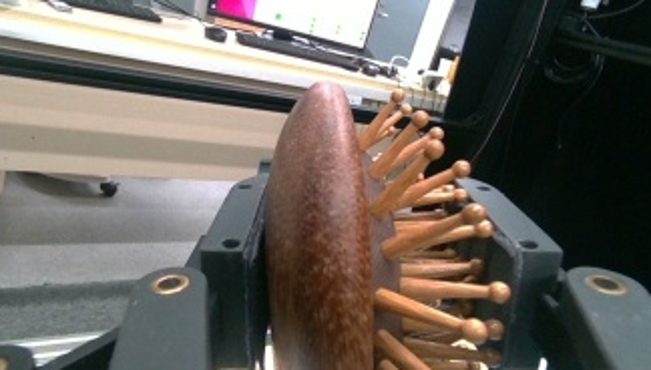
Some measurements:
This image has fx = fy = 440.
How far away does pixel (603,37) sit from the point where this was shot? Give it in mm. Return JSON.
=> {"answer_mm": 1184}
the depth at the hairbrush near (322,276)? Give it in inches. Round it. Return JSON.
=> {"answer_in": 3}
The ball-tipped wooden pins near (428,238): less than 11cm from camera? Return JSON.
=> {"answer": true}
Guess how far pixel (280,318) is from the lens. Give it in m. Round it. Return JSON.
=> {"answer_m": 0.07}
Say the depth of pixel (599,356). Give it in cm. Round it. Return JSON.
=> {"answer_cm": 6}
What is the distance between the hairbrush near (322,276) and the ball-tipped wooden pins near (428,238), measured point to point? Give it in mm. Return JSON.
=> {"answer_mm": 30}
